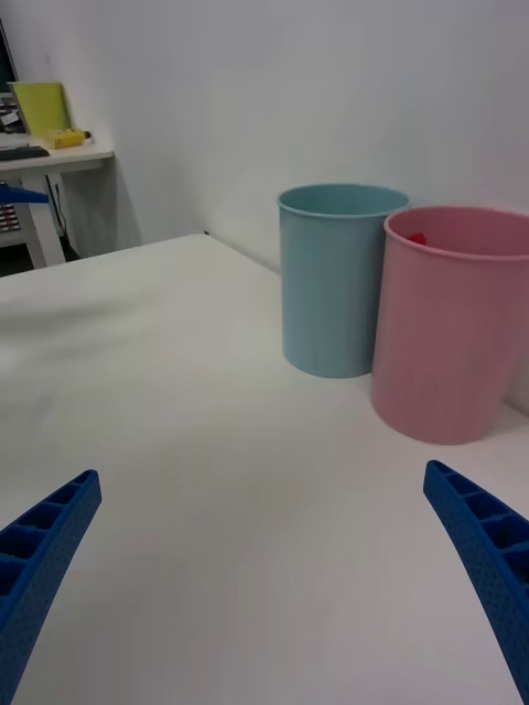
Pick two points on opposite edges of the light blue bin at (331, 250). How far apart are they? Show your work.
True size: about 26.5 cm
Edges: (343, 184), (343, 377)
Size in pixels = 377 - 184 = 193 px
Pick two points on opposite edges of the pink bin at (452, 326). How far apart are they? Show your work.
True size: about 26.7 cm
Edges: (443, 443), (462, 207)
Size in pixels = sqrt((462 - 443)^2 + (443 - 207)^2) = 237 px
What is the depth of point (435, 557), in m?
0.373
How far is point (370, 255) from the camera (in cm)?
49.4
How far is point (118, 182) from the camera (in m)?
1.682
